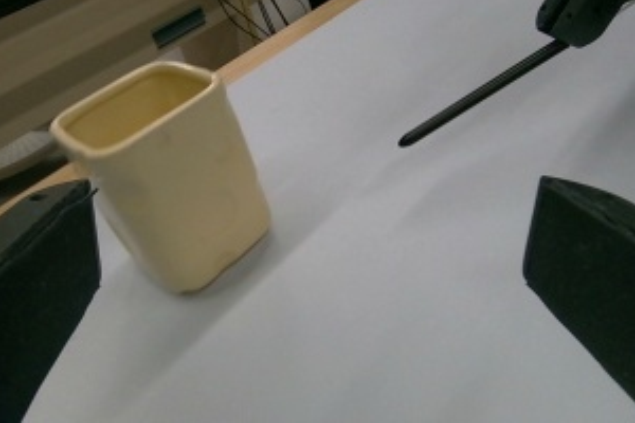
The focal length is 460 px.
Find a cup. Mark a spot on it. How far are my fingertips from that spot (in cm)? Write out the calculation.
Where the fingertips would meet: at (303, 195), depth ≈ 11.2 cm
Cup: at (149, 136), depth ≈ 21.1 cm
Ahead = object depth - fingertip depth = 21.1 - 11.2 = 9.9 cm
Right of the fingertips ≈ -6.1 cm
Down from the fingertips ≈ -2.1 cm
Total distance = √(ahead² + right² + down²) = √(9.9² + (-6.1)² + (-2.1)²) = 11.8 cm
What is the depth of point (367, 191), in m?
0.30
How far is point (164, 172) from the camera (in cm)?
22.3
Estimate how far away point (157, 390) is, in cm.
22.7
